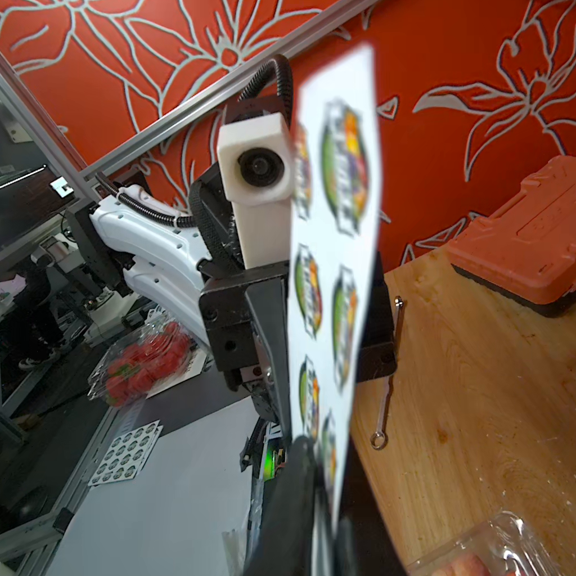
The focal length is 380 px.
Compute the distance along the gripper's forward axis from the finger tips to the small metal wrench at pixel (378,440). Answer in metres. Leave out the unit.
0.250
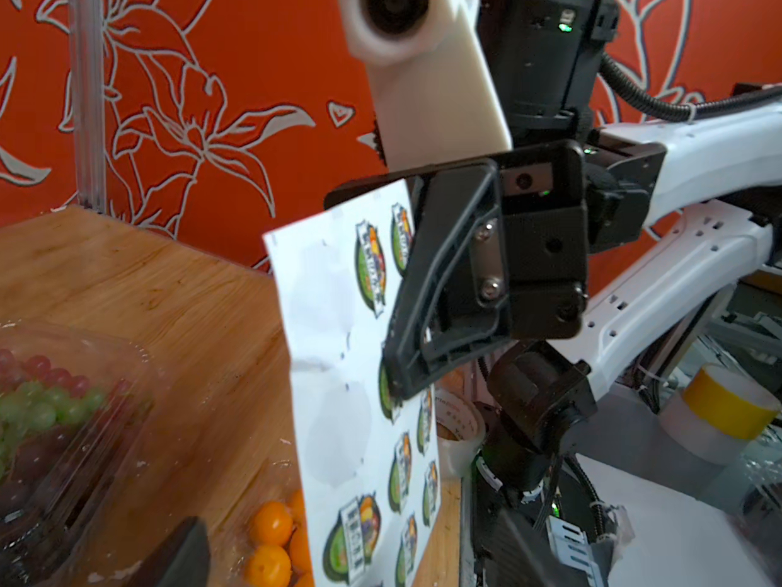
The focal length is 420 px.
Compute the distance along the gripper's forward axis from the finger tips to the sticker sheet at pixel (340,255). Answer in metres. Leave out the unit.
0.028
